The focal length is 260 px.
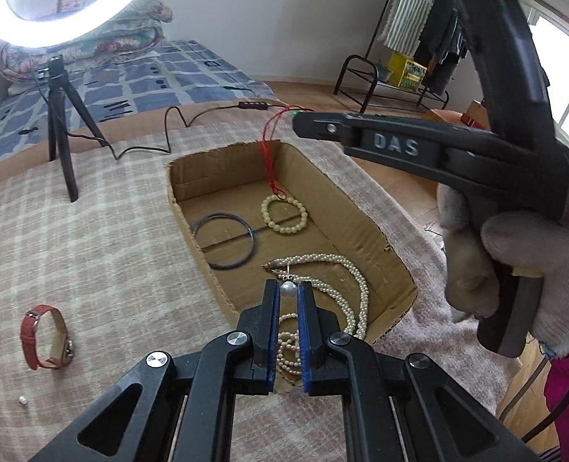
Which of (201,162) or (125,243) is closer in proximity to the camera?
(125,243)

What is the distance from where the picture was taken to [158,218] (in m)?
0.287

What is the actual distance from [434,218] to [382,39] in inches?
53.25

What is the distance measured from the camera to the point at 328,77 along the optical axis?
1.896 meters

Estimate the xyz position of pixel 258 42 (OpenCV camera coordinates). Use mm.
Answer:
(-174, -1252, 1384)

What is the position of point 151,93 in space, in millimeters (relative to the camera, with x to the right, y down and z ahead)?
(-355, -362, 548)

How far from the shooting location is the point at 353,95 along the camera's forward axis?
1.863 meters

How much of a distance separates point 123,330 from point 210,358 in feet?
0.606

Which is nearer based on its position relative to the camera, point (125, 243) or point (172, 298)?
point (172, 298)

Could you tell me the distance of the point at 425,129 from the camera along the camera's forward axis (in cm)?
7.1

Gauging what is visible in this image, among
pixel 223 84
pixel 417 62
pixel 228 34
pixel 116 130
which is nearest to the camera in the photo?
pixel 116 130

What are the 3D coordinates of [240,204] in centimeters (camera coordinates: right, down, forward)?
(-5.6, -3.4, 32.3)

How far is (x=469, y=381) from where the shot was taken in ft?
0.743

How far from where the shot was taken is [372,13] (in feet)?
4.878

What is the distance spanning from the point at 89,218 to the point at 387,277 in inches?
14.35

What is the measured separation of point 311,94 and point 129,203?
1699mm

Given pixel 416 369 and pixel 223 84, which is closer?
pixel 416 369

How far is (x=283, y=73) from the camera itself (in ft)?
5.529

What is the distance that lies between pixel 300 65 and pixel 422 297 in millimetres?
1938

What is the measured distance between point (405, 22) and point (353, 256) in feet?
6.551

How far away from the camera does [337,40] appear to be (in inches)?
63.78

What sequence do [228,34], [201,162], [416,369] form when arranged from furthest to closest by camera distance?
[228,34] → [201,162] → [416,369]

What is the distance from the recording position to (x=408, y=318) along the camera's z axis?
0.277m
